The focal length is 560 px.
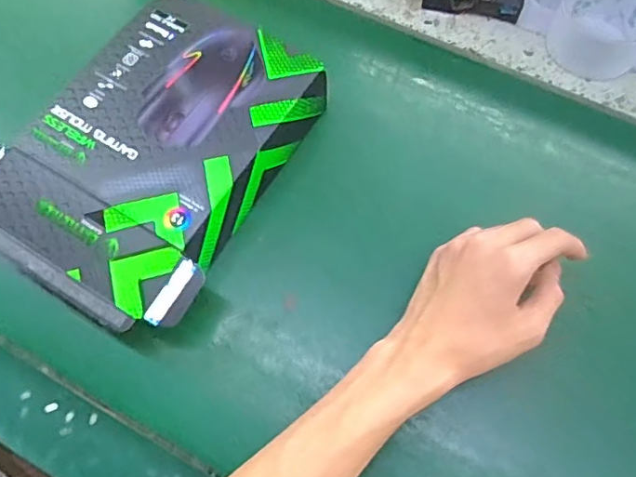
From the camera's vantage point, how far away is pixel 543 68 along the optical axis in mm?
487

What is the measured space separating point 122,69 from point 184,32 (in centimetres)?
5.7

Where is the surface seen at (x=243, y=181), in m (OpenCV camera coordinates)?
(-0.055, -0.042, 0.412)

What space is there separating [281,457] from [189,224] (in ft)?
0.532

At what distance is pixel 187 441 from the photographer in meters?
0.387

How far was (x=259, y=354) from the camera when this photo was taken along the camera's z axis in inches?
16.00

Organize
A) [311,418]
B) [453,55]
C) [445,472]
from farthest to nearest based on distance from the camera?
[453,55] → [445,472] → [311,418]

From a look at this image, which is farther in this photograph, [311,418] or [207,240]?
[207,240]

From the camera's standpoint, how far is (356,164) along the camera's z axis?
18.40 inches

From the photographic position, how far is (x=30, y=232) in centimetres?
39.8

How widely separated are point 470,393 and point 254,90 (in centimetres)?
27.1

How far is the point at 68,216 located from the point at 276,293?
0.156 meters

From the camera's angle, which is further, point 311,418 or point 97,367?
point 97,367

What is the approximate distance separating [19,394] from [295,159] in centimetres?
26.2

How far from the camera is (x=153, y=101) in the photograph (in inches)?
16.67

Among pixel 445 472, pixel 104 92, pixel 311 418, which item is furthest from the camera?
pixel 104 92

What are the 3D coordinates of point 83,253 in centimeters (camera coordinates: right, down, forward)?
(-16.0, 1.0, 39.0)

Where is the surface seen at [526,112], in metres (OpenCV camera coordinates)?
(0.176, -0.106, 0.466)

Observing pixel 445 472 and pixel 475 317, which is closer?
pixel 475 317

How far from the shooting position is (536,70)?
0.487 metres

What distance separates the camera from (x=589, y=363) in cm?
41.5

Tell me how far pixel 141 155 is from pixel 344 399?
0.729 ft

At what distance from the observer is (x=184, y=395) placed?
1.306ft
